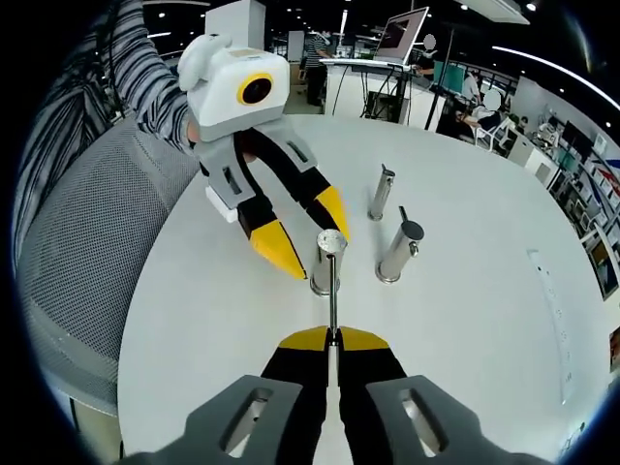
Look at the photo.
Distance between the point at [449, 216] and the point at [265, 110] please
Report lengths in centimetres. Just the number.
26.5
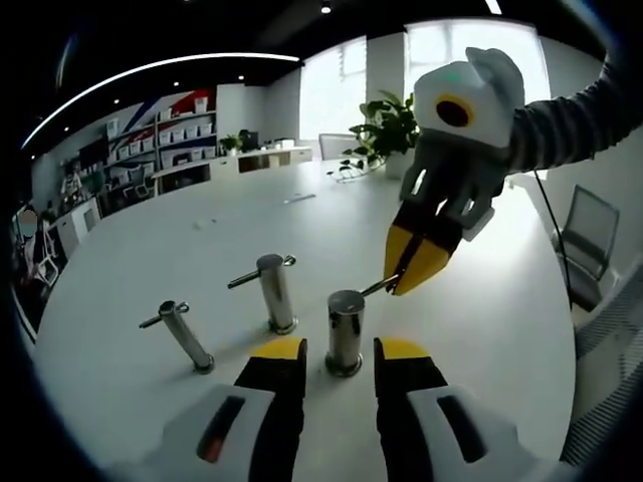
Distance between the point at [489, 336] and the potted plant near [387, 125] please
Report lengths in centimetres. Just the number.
75.0
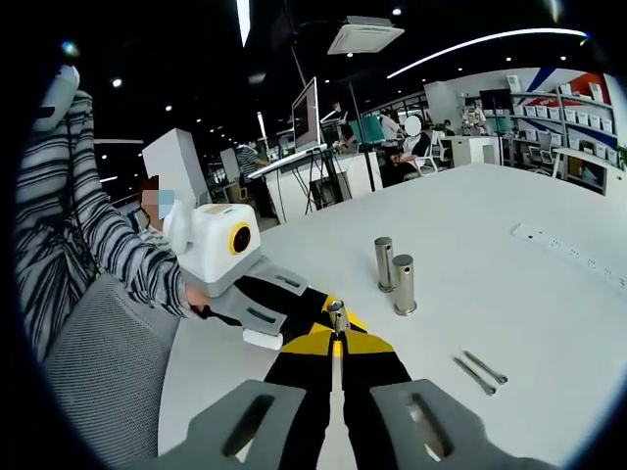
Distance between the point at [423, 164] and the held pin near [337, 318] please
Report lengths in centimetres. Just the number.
253.1
